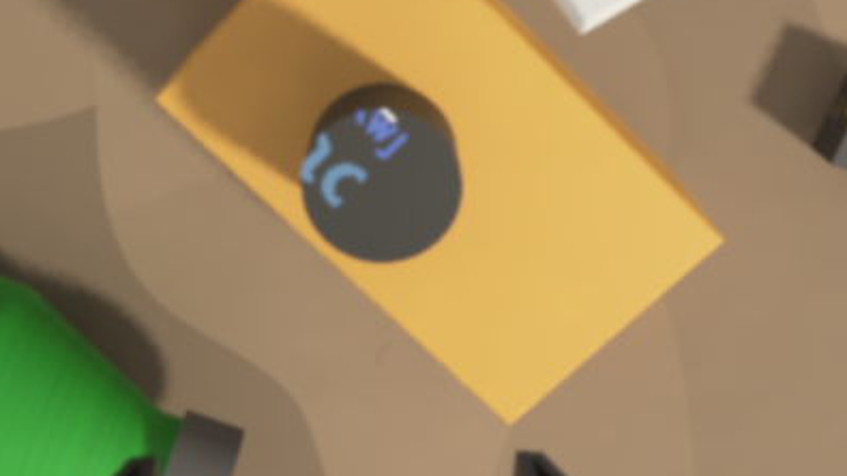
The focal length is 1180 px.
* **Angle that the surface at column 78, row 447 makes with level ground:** 41 deg
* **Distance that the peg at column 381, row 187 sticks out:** 2 centimeters
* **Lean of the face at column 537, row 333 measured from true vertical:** 90 deg
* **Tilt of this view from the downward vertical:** 20 deg
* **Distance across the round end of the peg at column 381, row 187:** 3 centimeters
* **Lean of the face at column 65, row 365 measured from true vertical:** 13 deg
